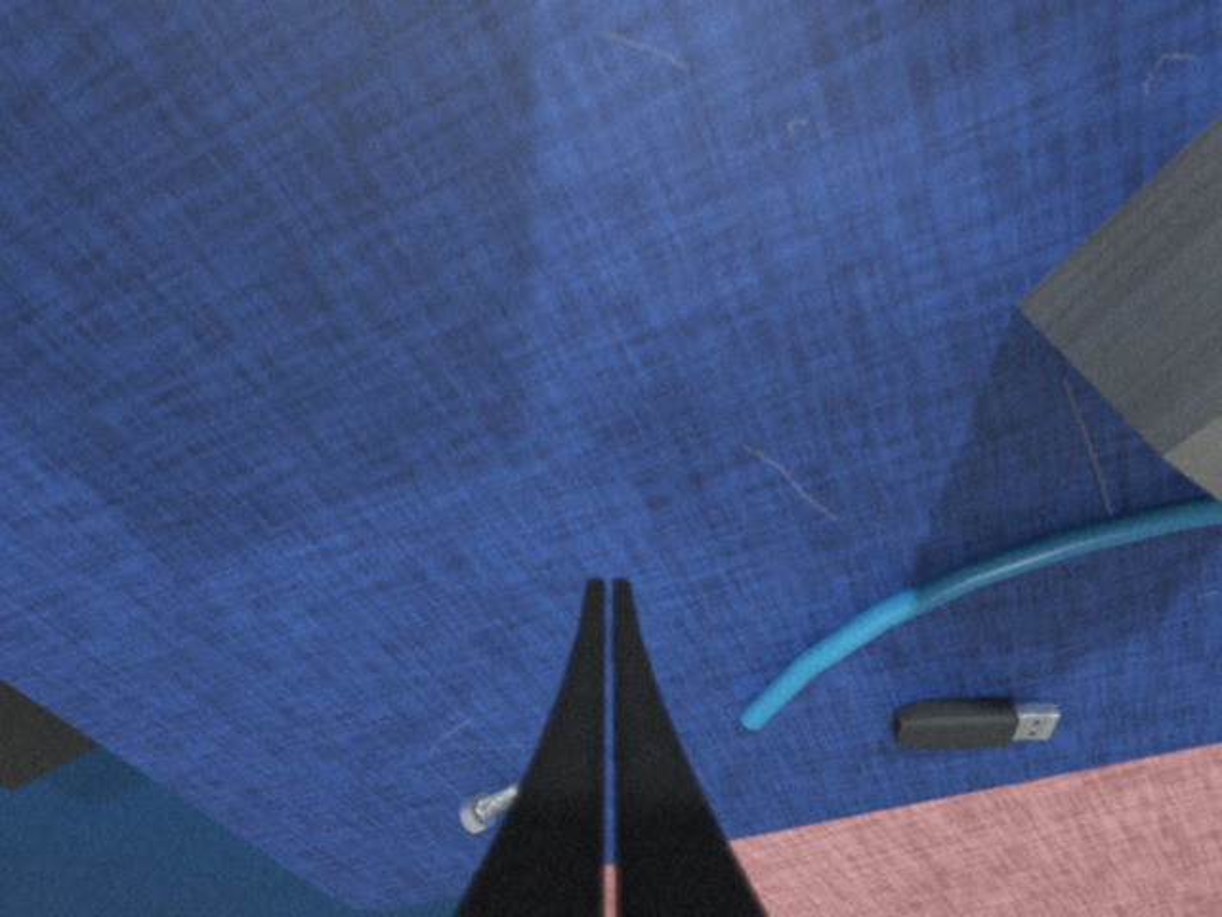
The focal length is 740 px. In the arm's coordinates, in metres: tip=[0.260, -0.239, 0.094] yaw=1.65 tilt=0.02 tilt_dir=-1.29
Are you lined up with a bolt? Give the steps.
Bolt: pixel (485, 809)
Where the gripper would land: (613, 337)
Gap right in the picture ~ -0.043 m
Gap up in the picture ~ -0.169 m
Picture right, in the arm's axes = (cos(yaw), sin(yaw)) = (cos(1.65), sin(1.65)) = (-0.079, 0.997)
Picture up, in the arm's axes = (-sin(yaw), cos(yaw)) = (-0.997, -0.079)
Move = gap right * picture right + gap up * picture up = -0.043 * (-0.079, 0.997) + (-0.169) * (-0.997, -0.079) = (0.172, -0.030) m
Goal = tip + move = (0.260, -0.239) + (0.172, -0.030) = (0.432, -0.269) m
Length of the move = sqrt(0.172**2 + (-0.030)**2) = 0.175 m
Lined up (within 0.02 m)? 0.175 >= 0.02, so no
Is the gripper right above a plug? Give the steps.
Plug: pixel (970, 723)
Where the gripper would land: (613, 337)
Gap right in the picture ~ 0.101 m
Gap up in the picture ~ -0.117 m
Picture right, in the arm's axes = (cos(yaw), sin(yaw)) = (cos(1.65), sin(1.65)) = (-0.079, 0.997)
Picture up, in the arm's axes = (-sin(yaw), cos(yaw)) = (-0.997, -0.079)
Move = gap right * picture right + gap up * picture up = 0.101 * (-0.079, 0.997) + (-0.117) * (-0.997, -0.079) = (0.109, 0.110) m
Goal = tip + move = (0.260, -0.239) + (0.109, 0.110) = (0.369, -0.129) m
Length of the move = sqrt(0.109**2 + 0.110**2) = 0.155 m
Lined up (within 0.02 m)? 0.155 >= 0.02, so no
